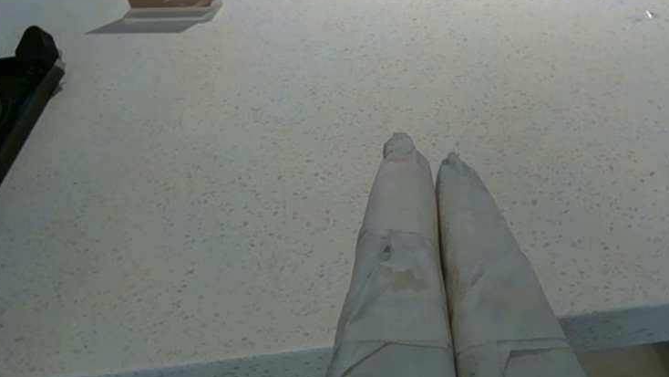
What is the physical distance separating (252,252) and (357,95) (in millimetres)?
177

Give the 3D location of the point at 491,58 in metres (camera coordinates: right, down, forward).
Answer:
(0.134, -0.109, 0.492)

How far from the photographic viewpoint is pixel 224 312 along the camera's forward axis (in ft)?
1.106

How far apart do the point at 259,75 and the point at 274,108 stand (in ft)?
0.184

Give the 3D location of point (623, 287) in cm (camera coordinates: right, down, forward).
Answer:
(16.1, 5.5, 31.0)

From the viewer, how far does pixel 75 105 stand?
53.5 centimetres

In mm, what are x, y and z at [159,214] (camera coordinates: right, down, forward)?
(-119, 19, 409)

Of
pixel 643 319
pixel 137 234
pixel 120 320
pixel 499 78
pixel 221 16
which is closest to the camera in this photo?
pixel 643 319

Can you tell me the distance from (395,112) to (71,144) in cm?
26.3

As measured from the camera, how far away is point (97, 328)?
34.4 cm

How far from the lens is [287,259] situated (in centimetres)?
36.1

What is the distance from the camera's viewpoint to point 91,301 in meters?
0.360

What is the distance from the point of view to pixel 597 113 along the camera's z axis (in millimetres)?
419

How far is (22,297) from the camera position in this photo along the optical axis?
1.220 ft

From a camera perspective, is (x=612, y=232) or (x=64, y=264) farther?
(x=64, y=264)

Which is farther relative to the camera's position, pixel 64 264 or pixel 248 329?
pixel 64 264

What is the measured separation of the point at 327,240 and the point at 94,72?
1.103 feet

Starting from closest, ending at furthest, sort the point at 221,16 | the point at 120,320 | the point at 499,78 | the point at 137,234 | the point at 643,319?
1. the point at 643,319
2. the point at 120,320
3. the point at 137,234
4. the point at 499,78
5. the point at 221,16

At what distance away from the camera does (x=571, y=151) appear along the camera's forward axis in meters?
0.393

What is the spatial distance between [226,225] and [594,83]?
300 millimetres

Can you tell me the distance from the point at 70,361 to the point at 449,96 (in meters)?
0.320

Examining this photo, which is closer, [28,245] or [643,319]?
[643,319]

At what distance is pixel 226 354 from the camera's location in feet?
1.043
